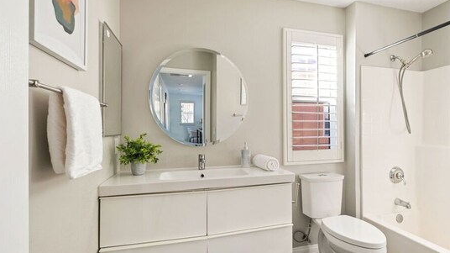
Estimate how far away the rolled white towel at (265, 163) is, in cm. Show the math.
Endpoints: (252, 159), (279, 166)
Real size ≈ 21.2 cm
Size in the image = √((279 - 252)² + (166 - 159)²) = 28 px
Focal length ≈ 240 px
Distance from the camera = focal length × real size / size in the image = 240 × 21.2 / 28 = 181.7 cm
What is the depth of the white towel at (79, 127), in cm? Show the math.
Endpoints: (72, 88), (76, 178)
Real size ≈ 32.4 cm
Size in the image = √((76 - 72)² + (178 - 88)²) = 90 px
Distance from the camera = focal length × real size / size in the image = 240 × 32.4 / 90 = 86.4 cm
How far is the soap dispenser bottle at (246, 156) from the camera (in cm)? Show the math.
Endpoints: (245, 142), (245, 167)
Real size ≈ 20.2 cm
Size in the image = 167 - 142 = 25 px
Distance from the camera = focal length × real size / size in the image = 240 × 20.2 / 25 = 193.9 cm
